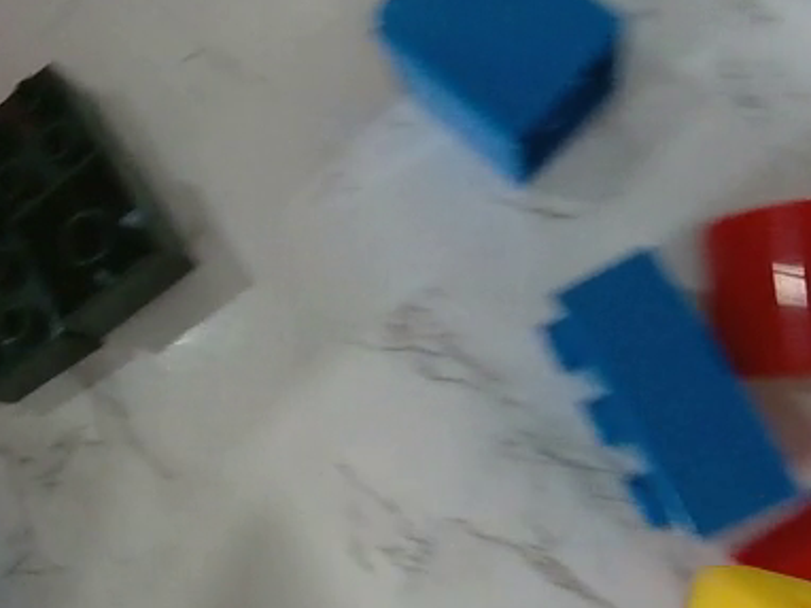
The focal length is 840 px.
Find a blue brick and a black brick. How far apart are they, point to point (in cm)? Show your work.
Blue brick: at (671, 394), depth ≈ 14.1 cm
Black brick: at (35, 234), depth ≈ 20.3 cm
Difference in the image plane ≈ 13.0 cm
Depth difference = 20.3 - 14.1 = 6.2 cm
Distance = √(difference in the image plane² + depth difference²) = √(13.0² + 6.2²) = 14.4 cm
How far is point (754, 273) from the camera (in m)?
0.156
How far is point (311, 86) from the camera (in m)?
0.208
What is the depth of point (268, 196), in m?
0.206
